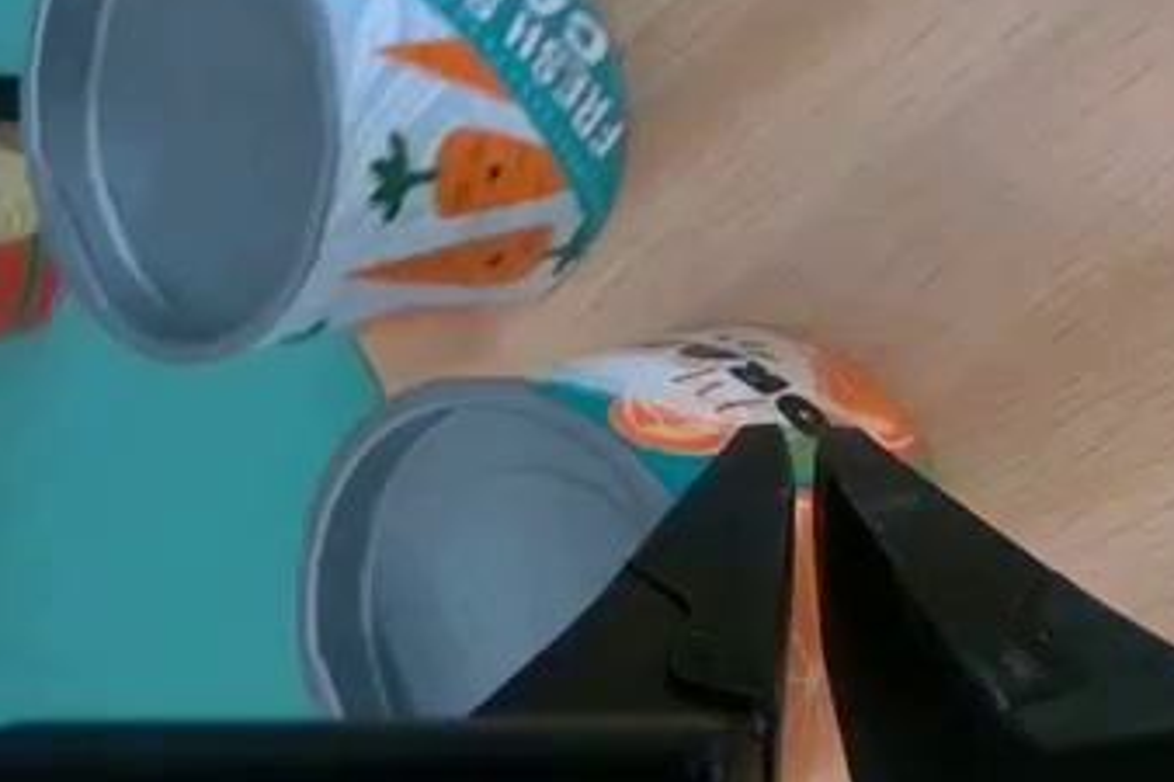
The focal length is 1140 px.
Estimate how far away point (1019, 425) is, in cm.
15.3
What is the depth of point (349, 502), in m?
0.142
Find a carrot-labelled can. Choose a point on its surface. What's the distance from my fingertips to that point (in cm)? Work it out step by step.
Where the fingertips would meet: at (817, 493), depth ≈ 10.9 cm
Carrot-labelled can: at (269, 92), depth ≈ 14.1 cm
Ahead = object depth - fingertip depth = 14.1 - 10.9 = 3.2 cm
Right of the fingertips ≈ -6.5 cm
Down from the fingertips ≈ -4.4 cm
Total distance = √(ahead² + right² + down²) = √(3.2² + (-6.5)² + (-4.4)²) = 8.5 cm
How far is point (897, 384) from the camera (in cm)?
16.1
